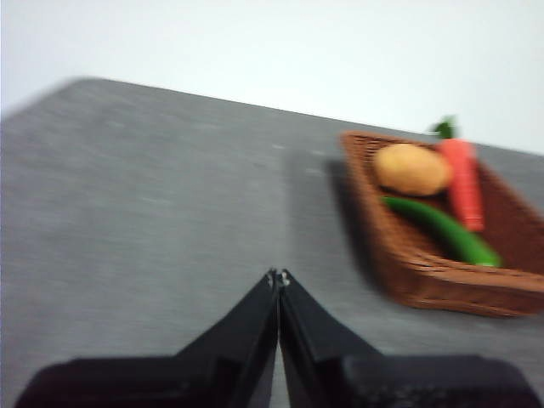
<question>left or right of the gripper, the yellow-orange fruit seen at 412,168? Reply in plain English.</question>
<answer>Right, no doubt.</answer>
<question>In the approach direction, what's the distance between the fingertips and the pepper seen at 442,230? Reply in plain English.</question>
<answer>Close to 237 mm.</answer>
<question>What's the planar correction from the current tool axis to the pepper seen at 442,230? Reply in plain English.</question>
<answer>In the gripper frame, pointing the fingers straight at the pepper seen at 442,230 calls for a shift of 163 mm right and 88 mm down.</answer>
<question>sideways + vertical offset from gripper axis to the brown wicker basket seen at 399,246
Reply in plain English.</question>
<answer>The in-plane displacement from the gripper axis to the brown wicker basket seen at 399,246 amounts to 91 mm right and 59 mm down.</answer>
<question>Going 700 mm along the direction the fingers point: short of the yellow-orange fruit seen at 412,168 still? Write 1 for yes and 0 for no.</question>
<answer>0</answer>
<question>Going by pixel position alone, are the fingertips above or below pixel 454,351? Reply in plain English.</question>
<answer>In the 2D image, the fingertips are above pixel 454,351.</answer>
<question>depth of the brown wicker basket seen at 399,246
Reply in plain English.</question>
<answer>That's 289 mm.</answer>
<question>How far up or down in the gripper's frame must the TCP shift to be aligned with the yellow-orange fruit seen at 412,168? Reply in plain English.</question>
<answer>The TCP, moving up or down in gripper coordinates to center on the yellow-orange fruit seen at 412,168, needs to go 50 mm down.</answer>
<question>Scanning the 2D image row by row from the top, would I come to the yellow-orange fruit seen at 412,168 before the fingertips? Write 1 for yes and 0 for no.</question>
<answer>1.</answer>
